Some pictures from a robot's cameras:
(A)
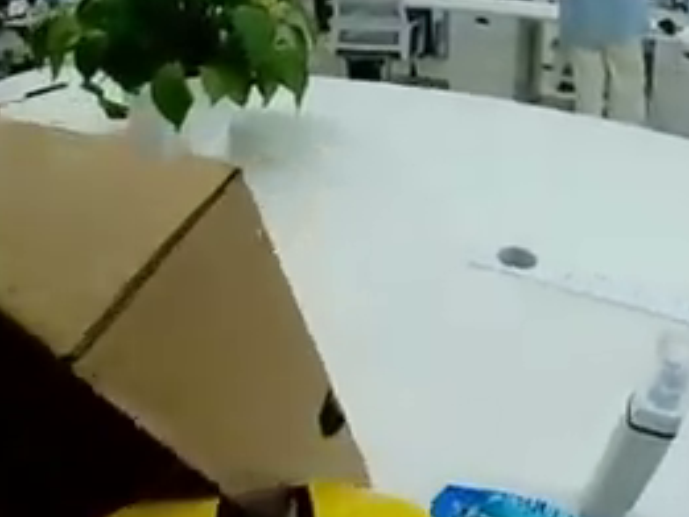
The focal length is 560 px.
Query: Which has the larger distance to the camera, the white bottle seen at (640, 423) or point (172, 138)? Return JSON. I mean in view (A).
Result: {"result": "point (172, 138)"}
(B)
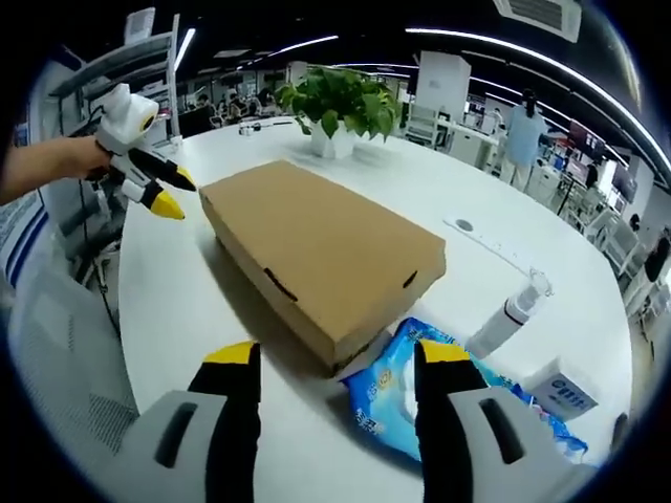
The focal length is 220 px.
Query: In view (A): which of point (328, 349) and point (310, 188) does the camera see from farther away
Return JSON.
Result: {"result": "point (310, 188)"}
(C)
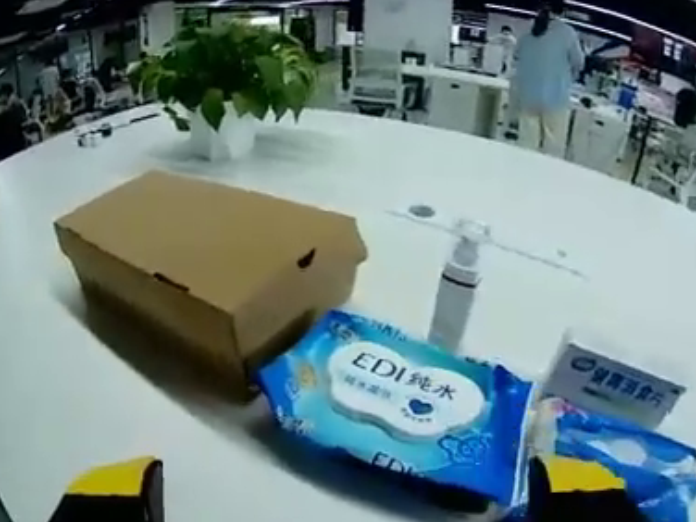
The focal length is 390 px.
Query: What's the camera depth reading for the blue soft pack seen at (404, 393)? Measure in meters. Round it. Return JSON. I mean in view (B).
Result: {"result_m": 0.14}
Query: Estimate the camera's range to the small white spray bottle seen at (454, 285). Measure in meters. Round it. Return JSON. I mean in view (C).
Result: {"result_m": 0.28}
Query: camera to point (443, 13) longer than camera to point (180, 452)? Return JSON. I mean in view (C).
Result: {"result": true}
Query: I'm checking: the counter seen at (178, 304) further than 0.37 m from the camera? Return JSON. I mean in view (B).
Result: {"result": false}
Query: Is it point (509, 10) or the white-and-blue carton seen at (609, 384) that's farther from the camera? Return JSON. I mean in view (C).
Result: {"result": "point (509, 10)"}
